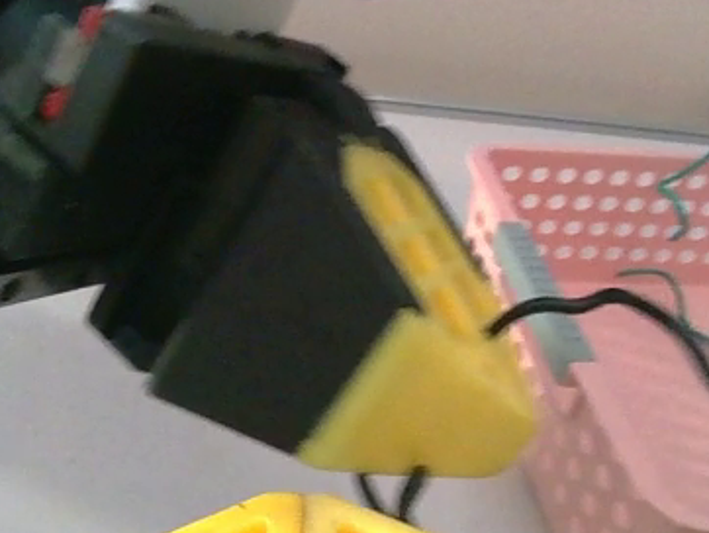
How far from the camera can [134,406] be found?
1.054 feet

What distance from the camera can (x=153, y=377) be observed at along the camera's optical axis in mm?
145

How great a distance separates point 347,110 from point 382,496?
0.654ft

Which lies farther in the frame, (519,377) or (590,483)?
(590,483)

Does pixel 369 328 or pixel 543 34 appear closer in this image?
pixel 369 328

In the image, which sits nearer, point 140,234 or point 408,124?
point 140,234

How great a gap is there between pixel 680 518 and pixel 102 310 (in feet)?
0.565

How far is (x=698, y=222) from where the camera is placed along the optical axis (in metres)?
0.428

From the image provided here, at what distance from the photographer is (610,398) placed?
25.7 centimetres

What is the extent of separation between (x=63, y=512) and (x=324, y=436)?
7.44 inches

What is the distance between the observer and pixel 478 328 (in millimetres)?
143

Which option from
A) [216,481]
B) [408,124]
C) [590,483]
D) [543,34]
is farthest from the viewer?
[543,34]

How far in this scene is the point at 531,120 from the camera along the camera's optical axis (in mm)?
639

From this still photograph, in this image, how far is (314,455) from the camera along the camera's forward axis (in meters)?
0.133

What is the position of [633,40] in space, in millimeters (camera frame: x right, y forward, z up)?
(236, 669, 193)

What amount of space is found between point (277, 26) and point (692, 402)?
29.9 cm

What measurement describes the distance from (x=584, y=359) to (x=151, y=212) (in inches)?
6.94

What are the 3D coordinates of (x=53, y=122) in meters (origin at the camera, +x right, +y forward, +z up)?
(-0.046, 0.115, 0.022)

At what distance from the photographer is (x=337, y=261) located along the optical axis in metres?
0.128

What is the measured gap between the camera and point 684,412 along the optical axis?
0.374 metres

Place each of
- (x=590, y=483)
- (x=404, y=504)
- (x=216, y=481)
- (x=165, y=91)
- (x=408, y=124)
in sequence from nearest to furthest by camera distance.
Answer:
(x=165, y=91)
(x=404, y=504)
(x=590, y=483)
(x=216, y=481)
(x=408, y=124)

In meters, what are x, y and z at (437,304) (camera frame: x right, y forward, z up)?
(0.014, 0.138, -0.007)

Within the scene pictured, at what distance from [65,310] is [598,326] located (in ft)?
0.884
